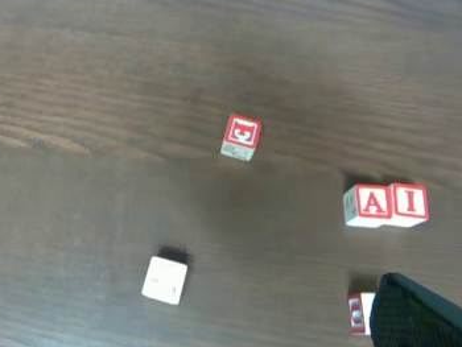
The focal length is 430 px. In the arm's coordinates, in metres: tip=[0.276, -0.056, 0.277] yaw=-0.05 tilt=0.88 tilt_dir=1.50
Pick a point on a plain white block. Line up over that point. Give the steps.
Plain white block: pixel (166, 272)
Spot straight below the gripper: (160, 325)
Offset right in the image ≈ 0.004 m
Offset up in the image ≈ 0.038 m
Image right, in the arm's axes = (cos(yaw), sin(yaw)) = (cos(-0.05), sin(-0.05)) = (0.999, -0.050)
Image up, in the arm's axes = (-sin(yaw), cos(yaw)) = (0.050, 0.999)
Move = offset right · image right + offset up · image up = 0.004 · (0.999, -0.050) + 0.038 · (0.050, 0.999) = (0.006, 0.038) m
Target = tip + move = (0.276, -0.056) + (0.006, 0.038) = (0.282, -0.018) m
Distance to move = √(0.006² + 0.038²) = 0.038 m
Lined up already (within 0.02 m)? 0.038 ≥ 0.02, so no
